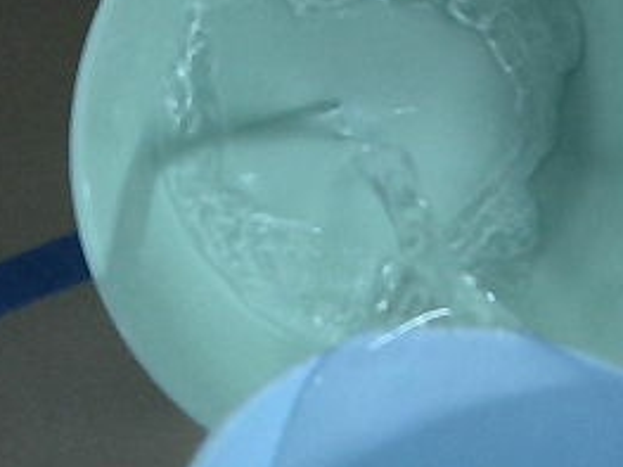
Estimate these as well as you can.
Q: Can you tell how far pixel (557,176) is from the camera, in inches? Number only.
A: 8.7
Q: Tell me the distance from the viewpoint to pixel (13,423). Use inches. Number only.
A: 8.8
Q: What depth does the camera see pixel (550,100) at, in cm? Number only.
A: 21.8
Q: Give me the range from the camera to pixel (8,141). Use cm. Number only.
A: 21.4
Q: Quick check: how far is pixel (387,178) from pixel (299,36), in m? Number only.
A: 0.034
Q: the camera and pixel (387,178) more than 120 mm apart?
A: Yes.
